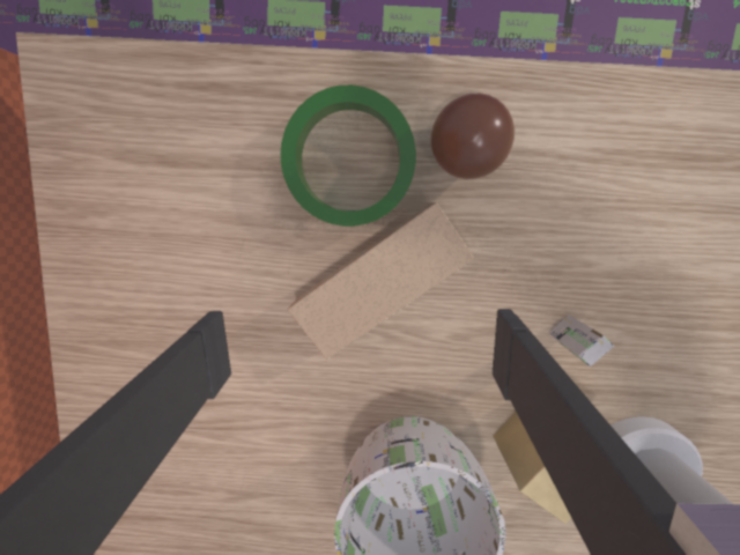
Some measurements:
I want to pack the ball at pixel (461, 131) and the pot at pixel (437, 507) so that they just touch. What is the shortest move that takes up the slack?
19 cm

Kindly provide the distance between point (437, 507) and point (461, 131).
32 cm

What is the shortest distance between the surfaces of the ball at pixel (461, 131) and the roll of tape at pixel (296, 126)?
1 cm

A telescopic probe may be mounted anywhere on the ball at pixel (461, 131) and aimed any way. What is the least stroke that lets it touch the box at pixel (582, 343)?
14 cm

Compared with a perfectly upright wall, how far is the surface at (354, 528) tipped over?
6°

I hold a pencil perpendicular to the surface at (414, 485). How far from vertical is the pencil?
0°

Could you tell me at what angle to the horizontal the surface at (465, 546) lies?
85°

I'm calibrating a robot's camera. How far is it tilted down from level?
79°

